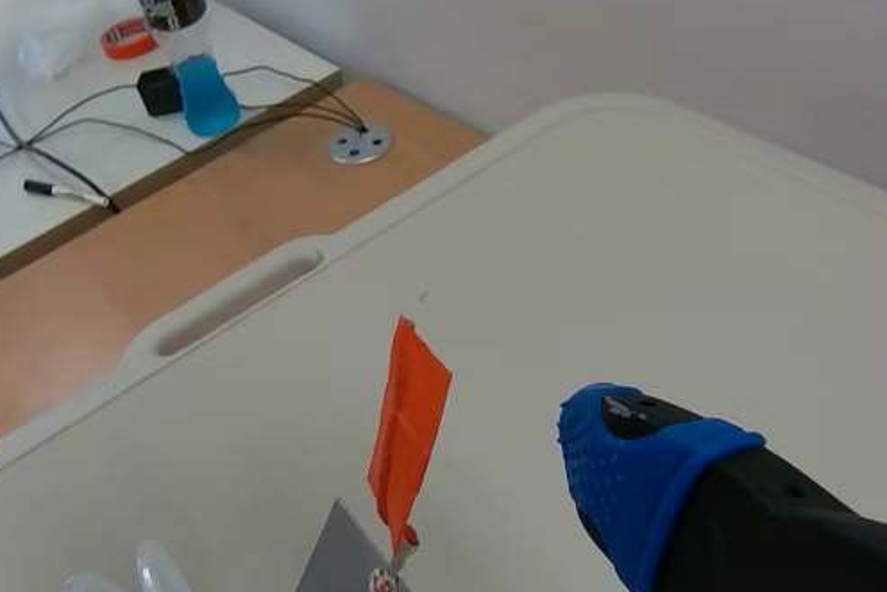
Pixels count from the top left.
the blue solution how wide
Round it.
6 centimeters
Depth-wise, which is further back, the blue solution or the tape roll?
The tape roll
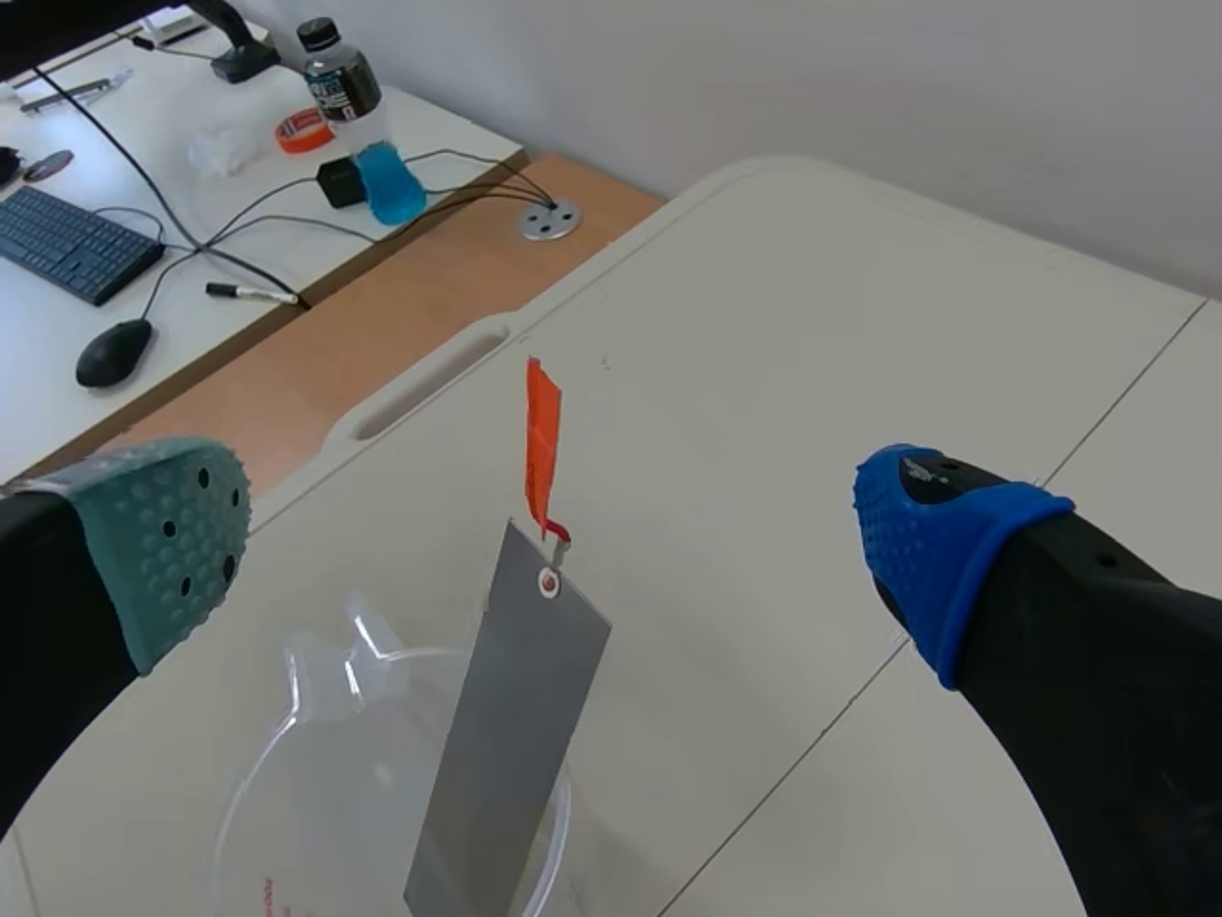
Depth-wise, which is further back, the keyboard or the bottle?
The keyboard
